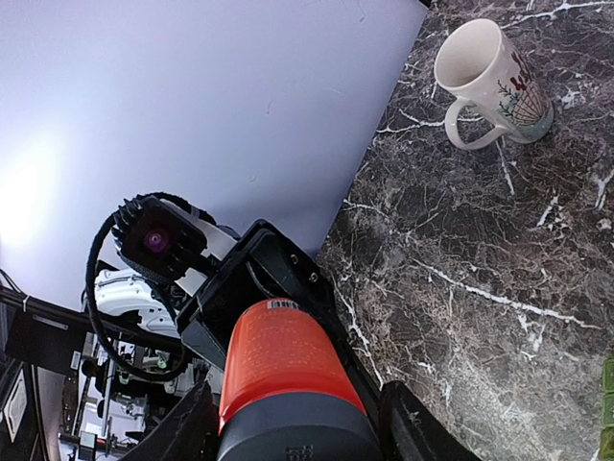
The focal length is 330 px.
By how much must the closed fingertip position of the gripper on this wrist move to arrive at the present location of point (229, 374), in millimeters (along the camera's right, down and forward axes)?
(-25, 1, 18)

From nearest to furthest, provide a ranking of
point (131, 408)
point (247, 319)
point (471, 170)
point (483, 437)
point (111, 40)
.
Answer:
point (247, 319)
point (483, 437)
point (471, 170)
point (111, 40)
point (131, 408)

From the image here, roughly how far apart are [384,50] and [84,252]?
2.597ft

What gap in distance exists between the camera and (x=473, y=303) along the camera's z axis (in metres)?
0.34

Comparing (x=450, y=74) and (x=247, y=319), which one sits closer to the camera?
(x=247, y=319)

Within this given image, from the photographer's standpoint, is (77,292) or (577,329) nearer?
(577,329)

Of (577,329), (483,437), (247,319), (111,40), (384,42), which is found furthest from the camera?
(384,42)

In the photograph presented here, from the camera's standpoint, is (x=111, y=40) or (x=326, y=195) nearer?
(x=111, y=40)

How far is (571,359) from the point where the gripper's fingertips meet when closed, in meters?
0.29

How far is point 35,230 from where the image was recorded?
0.56 metres

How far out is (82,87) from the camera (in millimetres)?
501

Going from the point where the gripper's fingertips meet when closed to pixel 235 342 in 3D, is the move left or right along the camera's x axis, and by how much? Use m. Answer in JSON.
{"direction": "left", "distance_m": 0.028}

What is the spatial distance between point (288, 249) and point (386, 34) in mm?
646

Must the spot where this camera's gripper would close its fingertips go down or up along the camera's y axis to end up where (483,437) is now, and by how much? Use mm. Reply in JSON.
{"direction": "down", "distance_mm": 168}

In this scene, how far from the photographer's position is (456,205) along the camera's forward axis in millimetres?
412

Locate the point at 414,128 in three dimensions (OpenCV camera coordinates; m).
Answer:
(0.205, -0.180, 0.533)

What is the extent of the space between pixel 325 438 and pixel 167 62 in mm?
648

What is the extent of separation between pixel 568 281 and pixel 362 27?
623mm

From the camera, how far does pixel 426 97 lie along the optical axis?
52.4cm

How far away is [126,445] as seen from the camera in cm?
249.8

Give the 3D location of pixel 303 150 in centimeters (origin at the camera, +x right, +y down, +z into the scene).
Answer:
(1.2, -16.8, 67.2)

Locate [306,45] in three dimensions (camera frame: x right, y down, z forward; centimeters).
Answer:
(1.7, -37.6, 59.6)

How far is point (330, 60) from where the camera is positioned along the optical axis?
24.36 inches

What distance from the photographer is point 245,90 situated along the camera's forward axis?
59.9 centimetres

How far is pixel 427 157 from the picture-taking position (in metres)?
0.49

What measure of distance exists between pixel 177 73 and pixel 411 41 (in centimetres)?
51.7

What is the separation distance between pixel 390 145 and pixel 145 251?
1.714ft
